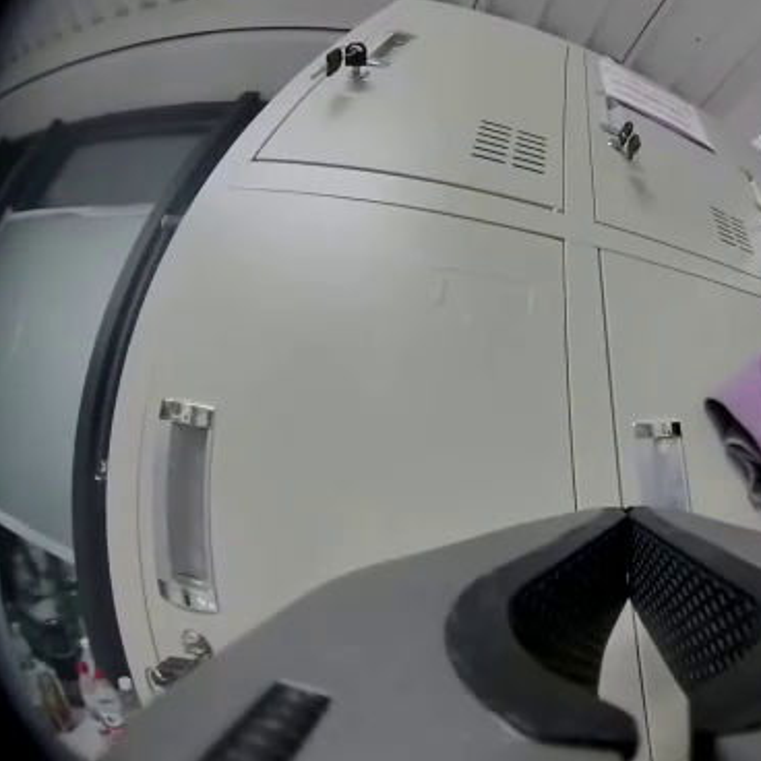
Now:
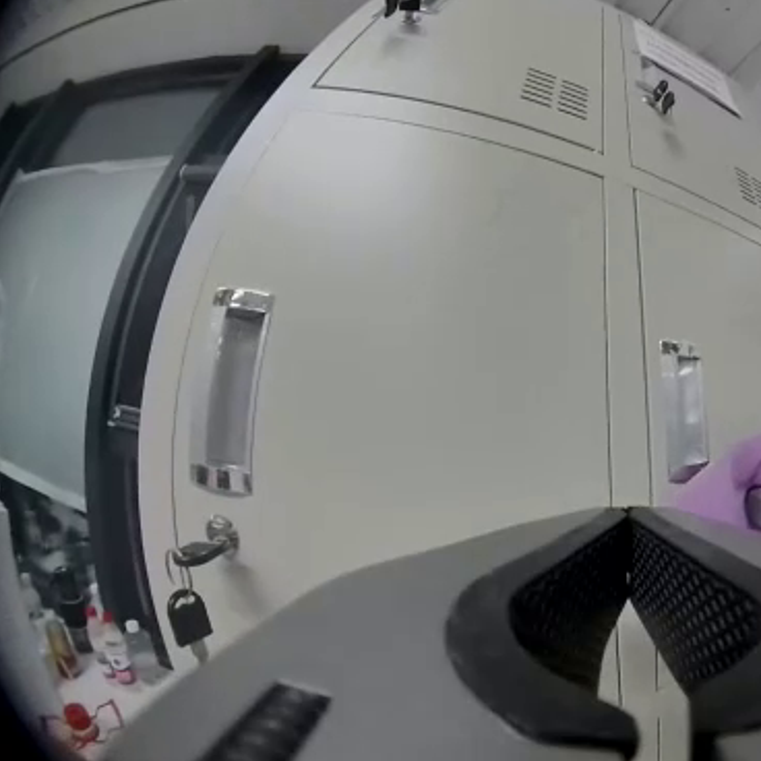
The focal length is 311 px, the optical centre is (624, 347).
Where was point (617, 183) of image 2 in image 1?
[579, 244]
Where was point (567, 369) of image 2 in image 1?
[528, 465]
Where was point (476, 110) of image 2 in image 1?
[424, 175]
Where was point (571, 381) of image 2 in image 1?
[533, 478]
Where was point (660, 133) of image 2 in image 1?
[627, 180]
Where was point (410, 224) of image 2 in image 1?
[351, 315]
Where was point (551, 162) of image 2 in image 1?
[505, 227]
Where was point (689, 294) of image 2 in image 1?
[664, 359]
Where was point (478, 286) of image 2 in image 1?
[425, 381]
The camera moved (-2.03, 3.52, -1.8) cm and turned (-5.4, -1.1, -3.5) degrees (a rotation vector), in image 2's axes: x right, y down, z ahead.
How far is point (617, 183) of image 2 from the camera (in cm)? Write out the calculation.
Same point in image 1: (579, 244)
Lens distortion: too large to triangulate
Depth by eye ≈ 26.4 cm
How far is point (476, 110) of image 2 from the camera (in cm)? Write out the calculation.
Same point in image 1: (424, 175)
Lens distortion: too large to triangulate
Depth by eye ≈ 20.8 cm
